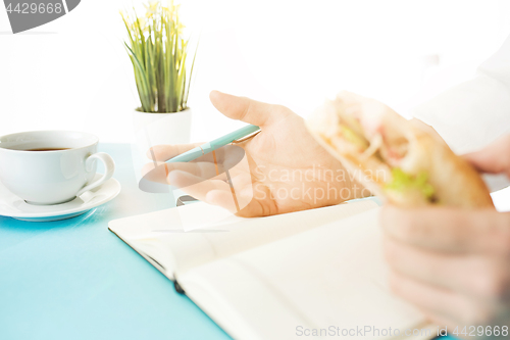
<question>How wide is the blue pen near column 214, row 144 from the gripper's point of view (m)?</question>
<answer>approx. 0.009 metres</answer>
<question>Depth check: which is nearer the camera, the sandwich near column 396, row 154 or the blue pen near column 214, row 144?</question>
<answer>the sandwich</answer>
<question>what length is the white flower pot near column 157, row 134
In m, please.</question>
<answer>approx. 0.087 metres</answer>
